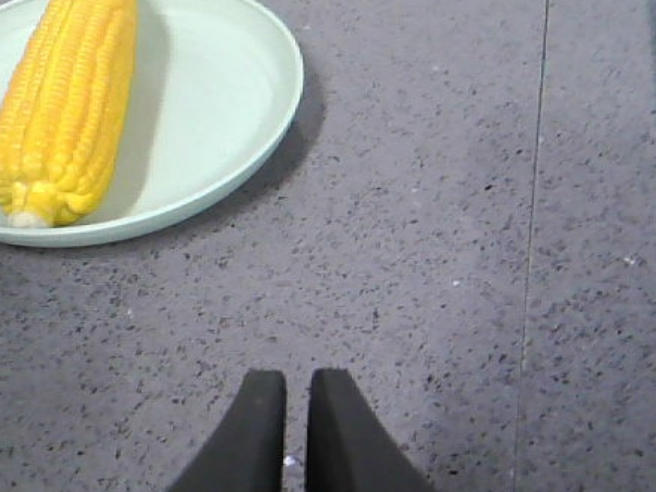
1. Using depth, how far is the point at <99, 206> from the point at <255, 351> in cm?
10.0 centimetres or so.
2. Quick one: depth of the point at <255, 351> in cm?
27.3 centimetres, roughly.
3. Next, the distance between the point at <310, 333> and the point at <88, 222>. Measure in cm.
Just about 10.9 centimetres.
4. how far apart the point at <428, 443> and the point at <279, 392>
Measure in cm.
It's about 15.1 centimetres.
